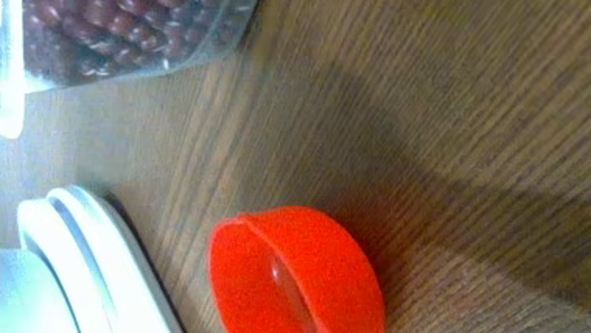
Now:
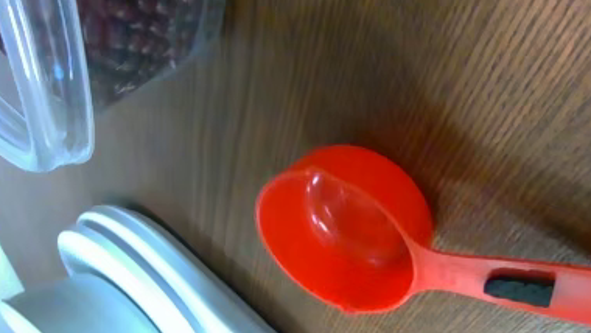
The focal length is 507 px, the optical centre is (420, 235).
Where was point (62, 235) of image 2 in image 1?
[23, 205]
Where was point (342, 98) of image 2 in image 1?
[341, 158]
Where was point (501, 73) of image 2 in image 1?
[526, 189]
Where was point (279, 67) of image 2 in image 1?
[285, 103]
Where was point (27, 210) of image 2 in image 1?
[20, 165]
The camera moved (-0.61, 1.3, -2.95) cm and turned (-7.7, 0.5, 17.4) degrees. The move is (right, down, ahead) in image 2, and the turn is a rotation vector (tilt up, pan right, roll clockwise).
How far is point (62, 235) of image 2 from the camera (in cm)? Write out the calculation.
Same point in image 1: (23, 205)
Lens distortion: small
With the camera's turn undone = (23, 205) rotated by (7.7, -0.5, -17.4) degrees = (14, 259)
Parallax in x = 14 - 62 = -48 px
Pixels from centre = 14 - 420 = -406 px
Depth = (focal length · move right - pixels from centre · move ahead) / parallax = (507 · (-0.61) - (-406) · (-2.95)) / (-48) = (-309.27 - 1197.7) / (-48) = -1506.97 / (-48) = 31.4 cm
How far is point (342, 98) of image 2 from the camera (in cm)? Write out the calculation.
Same point in image 1: (341, 158)
Lens distortion: small
With the camera's turn undone = (341, 158) rotated by (7.7, -0.5, -17.4) degrees = (304, 116)
Parallax in x = 304 - 342 = -38 px
Pixels from centre = 304 - 420 = -116 px
Depth = (focal length · move right - pixels from centre · move ahead) / parallax = (507 · (-0.61) - (-116) · (-2.95)) / (-38) = (-309.27 - 342.2) / (-38) = -651.47 / (-38) = 17.1 cm
